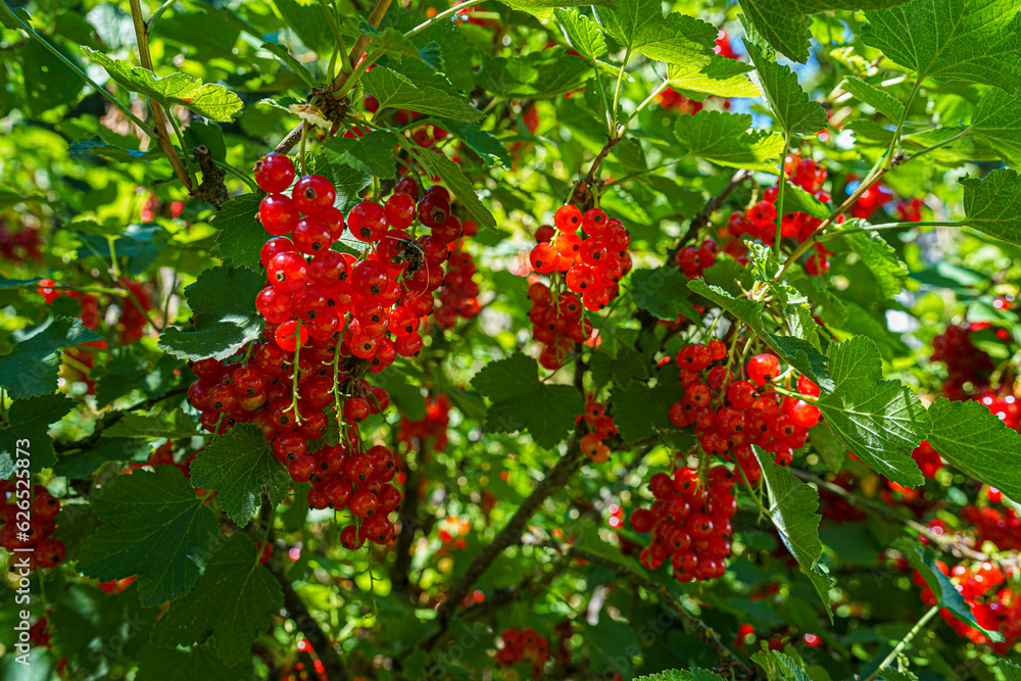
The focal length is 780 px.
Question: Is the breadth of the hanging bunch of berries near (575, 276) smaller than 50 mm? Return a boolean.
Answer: true

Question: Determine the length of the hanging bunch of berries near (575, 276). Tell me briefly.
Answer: Roughly 46 mm.

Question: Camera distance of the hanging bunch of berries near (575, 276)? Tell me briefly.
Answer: I'd say 212 mm.

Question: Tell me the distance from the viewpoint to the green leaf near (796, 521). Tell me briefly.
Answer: 202 mm, roughly.

